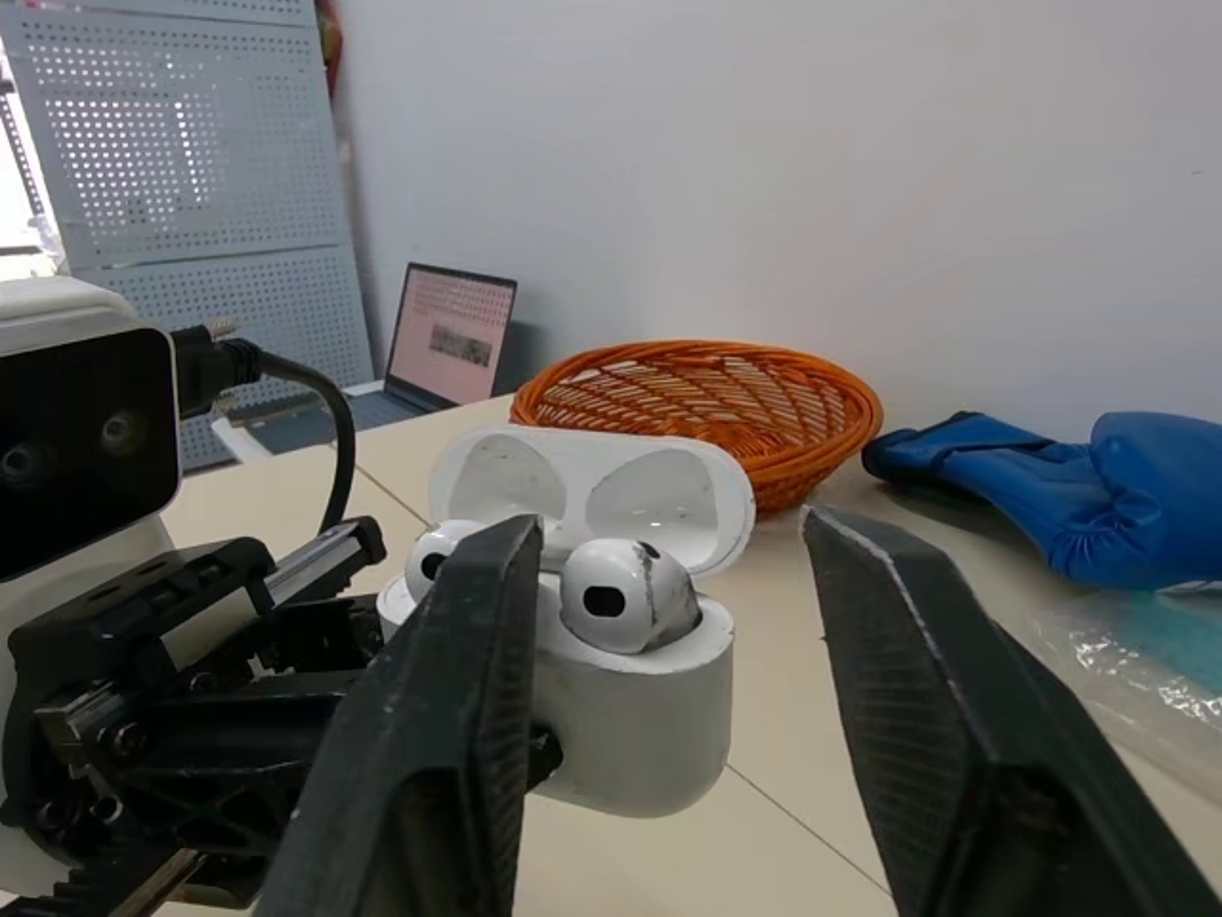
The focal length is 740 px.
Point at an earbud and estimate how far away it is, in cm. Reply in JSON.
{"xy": [625, 593], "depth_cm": 10.6}
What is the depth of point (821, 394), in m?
0.640
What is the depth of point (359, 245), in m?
1.481
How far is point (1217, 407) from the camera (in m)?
0.482
